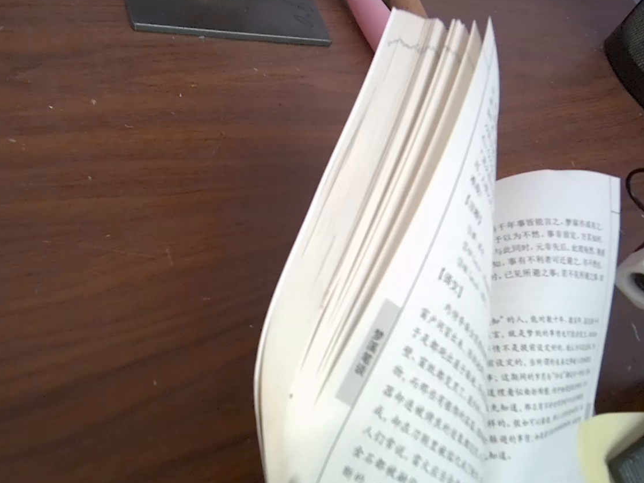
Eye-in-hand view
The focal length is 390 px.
Operator: the depth at the spot at pixel (73,215), in m?
Robot: 0.170 metres
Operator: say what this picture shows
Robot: An open paperback with Chinese text, its pages partly lifted, on a wooden surface.
Operator: Give the depth of the point at (597,440) relative to the camera. I need it in m.
Robot: 0.213 metres
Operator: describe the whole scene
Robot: A book printed in Chinese lies open on a dark brown wood-grain surface, with a thick bundle of its pages standing up. Behind it are a flat dark grey slab and part of something pink. A black object is cut off at the top right, and a pale yellow piece with something dark on it shows at the bottom right.
Operator: How far away from the viewer does the spot at pixel (518,452) sit, in m?
Robot: 0.188 metres
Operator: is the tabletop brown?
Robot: Yes, dark brown wood grain.
